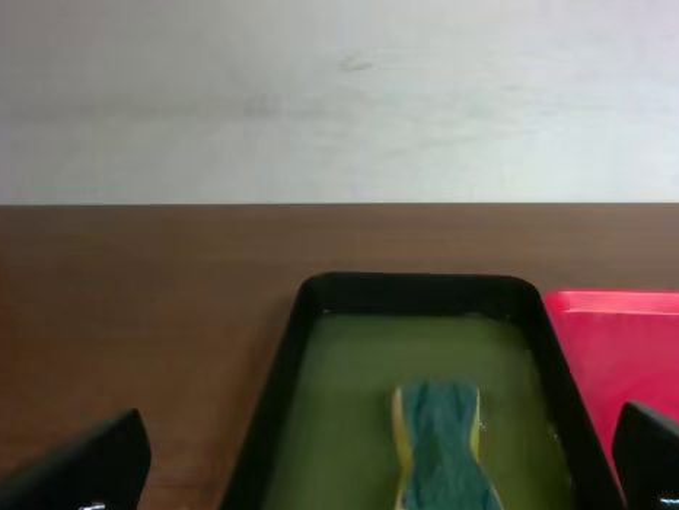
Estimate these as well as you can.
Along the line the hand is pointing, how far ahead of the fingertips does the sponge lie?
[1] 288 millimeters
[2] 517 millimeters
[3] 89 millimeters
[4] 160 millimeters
3
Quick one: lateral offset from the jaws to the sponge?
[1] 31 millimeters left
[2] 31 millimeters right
2
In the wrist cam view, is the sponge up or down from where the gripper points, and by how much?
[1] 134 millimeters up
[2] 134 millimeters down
2
